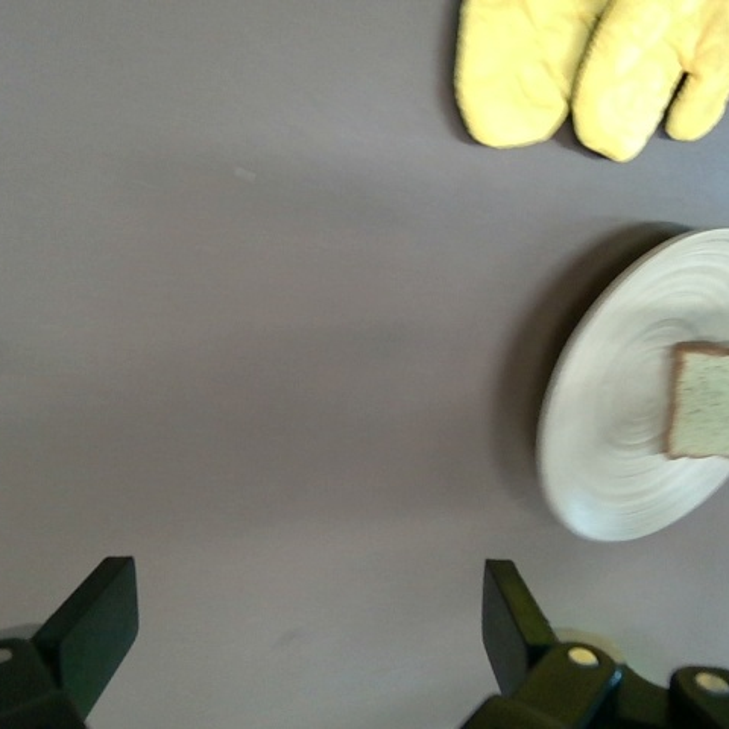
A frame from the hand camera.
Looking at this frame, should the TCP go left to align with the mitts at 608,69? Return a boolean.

False

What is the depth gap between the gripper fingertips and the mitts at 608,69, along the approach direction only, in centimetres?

23.6 cm

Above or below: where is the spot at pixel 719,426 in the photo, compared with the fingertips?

Above

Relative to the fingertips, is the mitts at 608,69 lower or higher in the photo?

Higher

